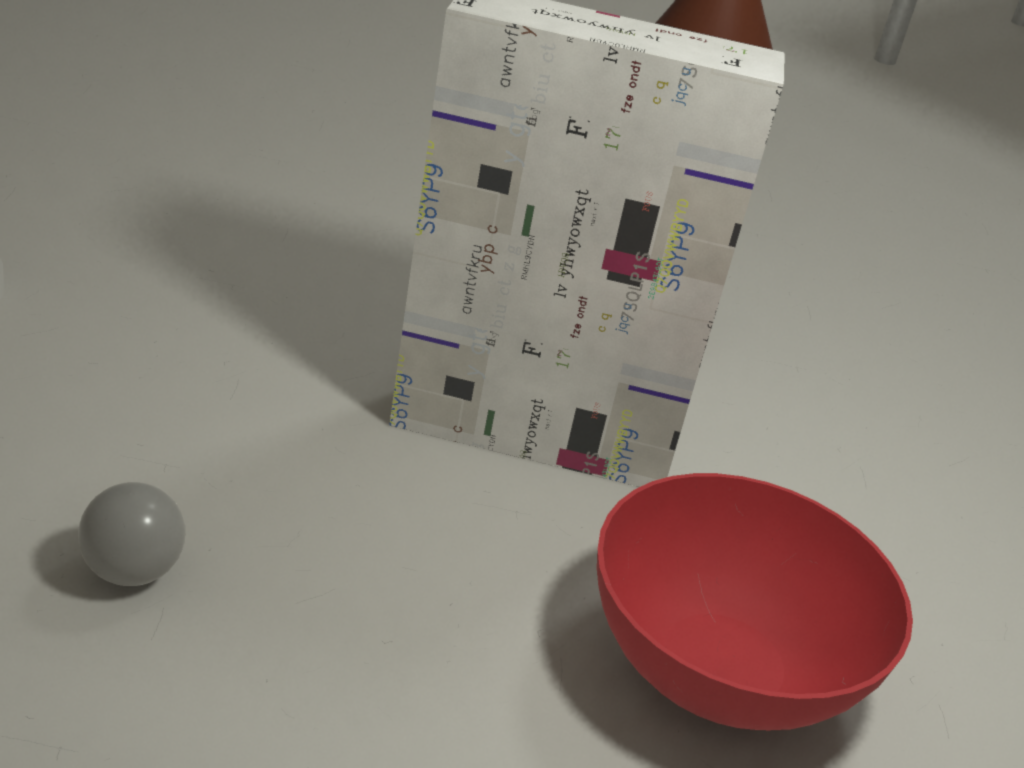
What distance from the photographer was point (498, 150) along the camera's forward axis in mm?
760

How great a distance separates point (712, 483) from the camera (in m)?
0.782

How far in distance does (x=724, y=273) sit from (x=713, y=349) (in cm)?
26.1

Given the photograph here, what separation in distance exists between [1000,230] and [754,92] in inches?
27.30

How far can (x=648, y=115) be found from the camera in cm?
73.2

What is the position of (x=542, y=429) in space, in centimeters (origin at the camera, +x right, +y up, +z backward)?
(2.0, -3.0, -86.1)

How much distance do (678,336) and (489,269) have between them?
0.404 feet

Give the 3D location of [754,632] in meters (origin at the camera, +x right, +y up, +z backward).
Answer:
(0.143, -0.146, -0.771)

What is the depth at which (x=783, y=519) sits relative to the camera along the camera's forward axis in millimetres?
785

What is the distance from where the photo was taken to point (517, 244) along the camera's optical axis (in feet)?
2.594

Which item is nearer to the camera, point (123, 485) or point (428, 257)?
point (123, 485)

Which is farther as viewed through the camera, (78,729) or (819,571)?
(819,571)

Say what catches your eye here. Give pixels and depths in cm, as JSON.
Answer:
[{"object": "box", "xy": [576, 231], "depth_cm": 77.9}]

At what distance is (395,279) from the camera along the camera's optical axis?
104.1 centimetres

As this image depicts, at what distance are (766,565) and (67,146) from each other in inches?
28.04

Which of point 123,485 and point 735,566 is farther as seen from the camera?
point 735,566

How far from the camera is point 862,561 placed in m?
0.756

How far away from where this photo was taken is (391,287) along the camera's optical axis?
1.030 meters
